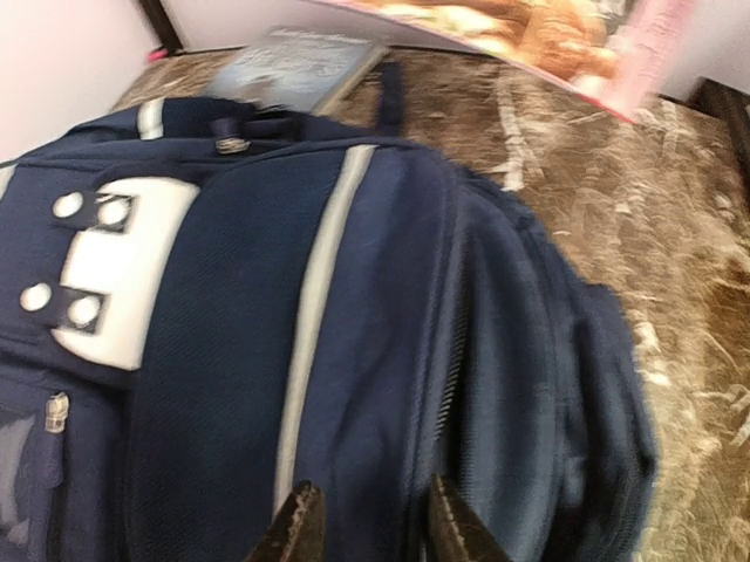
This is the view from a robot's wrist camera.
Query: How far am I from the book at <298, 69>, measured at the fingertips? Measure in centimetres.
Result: 35.2 cm
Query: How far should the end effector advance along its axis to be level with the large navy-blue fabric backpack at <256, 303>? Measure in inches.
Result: 2.8 in
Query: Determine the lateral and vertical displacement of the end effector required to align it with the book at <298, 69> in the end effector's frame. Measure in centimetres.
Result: left 6.6 cm / up 13.2 cm
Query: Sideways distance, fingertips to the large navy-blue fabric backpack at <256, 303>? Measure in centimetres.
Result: left 4.4 cm
